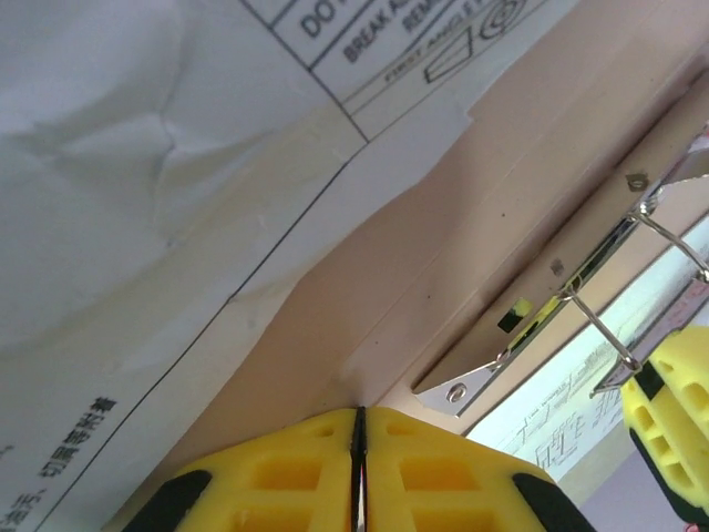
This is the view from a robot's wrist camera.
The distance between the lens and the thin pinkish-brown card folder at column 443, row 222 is 0.07 m.
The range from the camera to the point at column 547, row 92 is 0.07 m.
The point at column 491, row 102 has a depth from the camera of 0.07 m.
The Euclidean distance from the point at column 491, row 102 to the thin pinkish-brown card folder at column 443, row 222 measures 0.02 m.
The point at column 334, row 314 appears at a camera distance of 0.07 m.
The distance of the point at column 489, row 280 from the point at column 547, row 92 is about 0.04 m.
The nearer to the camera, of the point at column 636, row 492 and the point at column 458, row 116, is the point at column 458, row 116.
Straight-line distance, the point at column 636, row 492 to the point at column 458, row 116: 0.64 m.
